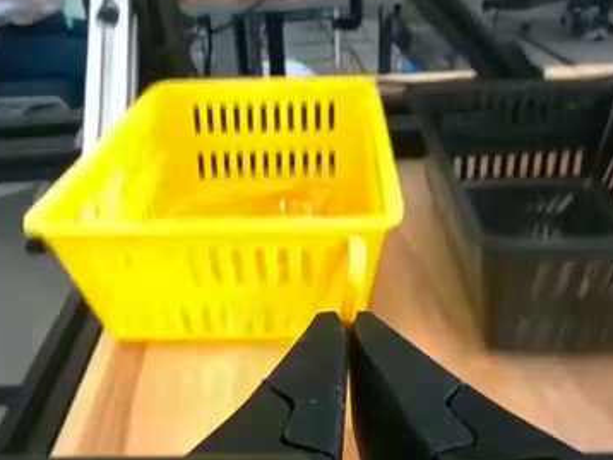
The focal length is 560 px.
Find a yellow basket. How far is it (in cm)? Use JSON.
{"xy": [213, 224], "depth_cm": 16.2}
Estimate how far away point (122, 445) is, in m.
0.165
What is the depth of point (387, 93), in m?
0.382
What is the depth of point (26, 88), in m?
1.703
